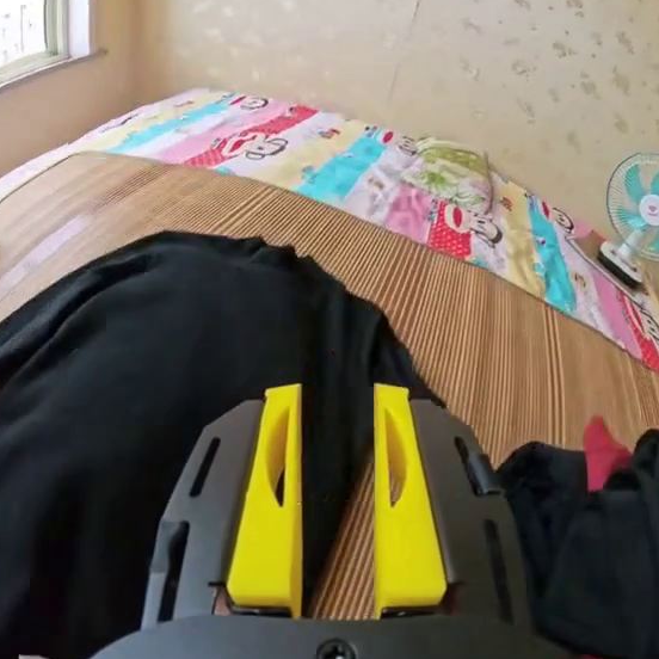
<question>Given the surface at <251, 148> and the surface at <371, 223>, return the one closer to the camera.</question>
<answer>The surface at <371, 223></answer>
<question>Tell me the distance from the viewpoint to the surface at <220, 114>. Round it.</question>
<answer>123 centimetres</answer>
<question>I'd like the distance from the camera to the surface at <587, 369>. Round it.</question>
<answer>62 centimetres</answer>
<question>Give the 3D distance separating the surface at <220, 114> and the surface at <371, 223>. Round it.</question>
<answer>95 centimetres</answer>
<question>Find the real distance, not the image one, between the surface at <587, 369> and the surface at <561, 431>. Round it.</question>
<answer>23 centimetres</answer>
